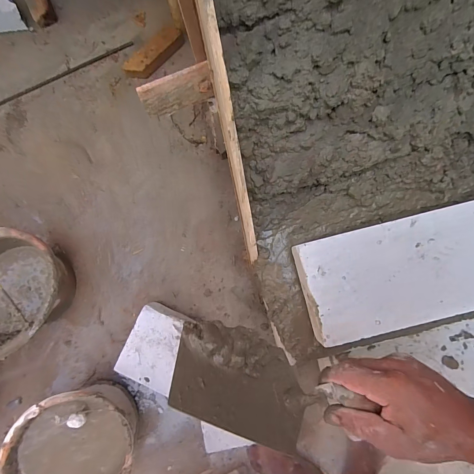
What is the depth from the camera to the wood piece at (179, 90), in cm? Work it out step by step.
Edge pixels: (140, 101), (210, 74)
Actual size parallel to the image plane ≈ 14.7 cm
Size in pixels = √((210 - 140)² + (101 - 74)²) = 75 px
Focal length ≈ 310 px
Distance from the camera = focal length · actual size / size in pixels = 310 · 14.7 / 75 = 60.8 cm
